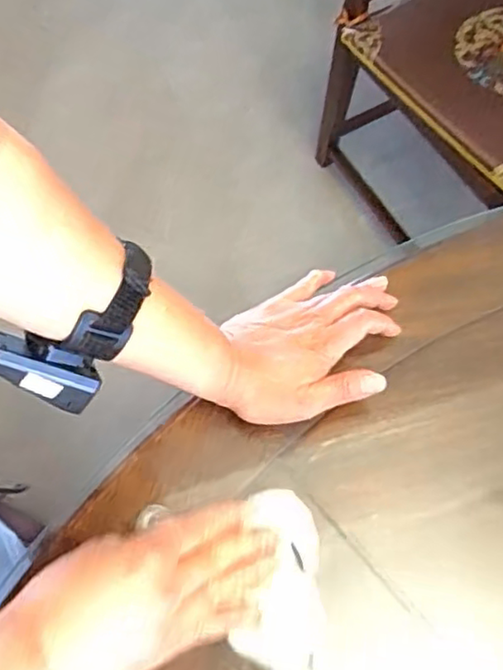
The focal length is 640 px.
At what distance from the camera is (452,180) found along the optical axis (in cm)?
138.9

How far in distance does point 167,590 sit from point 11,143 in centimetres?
26.2

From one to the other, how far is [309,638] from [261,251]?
114.3 centimetres

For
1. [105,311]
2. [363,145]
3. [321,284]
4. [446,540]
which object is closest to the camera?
[105,311]

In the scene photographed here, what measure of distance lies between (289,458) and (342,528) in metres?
0.058

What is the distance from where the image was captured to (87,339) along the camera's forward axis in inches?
15.22

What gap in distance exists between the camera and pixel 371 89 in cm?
132.6

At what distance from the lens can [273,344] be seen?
464mm

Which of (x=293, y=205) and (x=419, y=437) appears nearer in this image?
(x=419, y=437)

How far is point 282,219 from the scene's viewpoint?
1485 mm

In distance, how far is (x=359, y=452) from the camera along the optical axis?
48.7 centimetres

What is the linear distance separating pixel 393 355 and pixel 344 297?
66mm

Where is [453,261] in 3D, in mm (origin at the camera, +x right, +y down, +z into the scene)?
(170, -63, 534)

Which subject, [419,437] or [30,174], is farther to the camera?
[419,437]

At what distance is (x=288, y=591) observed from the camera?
43.8cm

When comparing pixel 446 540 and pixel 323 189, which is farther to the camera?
pixel 323 189

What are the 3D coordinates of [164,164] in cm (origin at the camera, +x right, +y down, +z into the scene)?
(-22.3, -44.3, 160.9)

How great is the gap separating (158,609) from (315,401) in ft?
0.517

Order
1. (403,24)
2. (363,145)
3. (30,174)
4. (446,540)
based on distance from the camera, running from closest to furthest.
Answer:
(30,174)
(446,540)
(403,24)
(363,145)

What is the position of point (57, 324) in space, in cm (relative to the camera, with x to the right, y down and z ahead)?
(-11.1, -0.8, 37.6)

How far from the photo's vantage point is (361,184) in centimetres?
146.1

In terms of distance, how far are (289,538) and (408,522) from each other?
0.083m

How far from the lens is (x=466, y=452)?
48.6cm
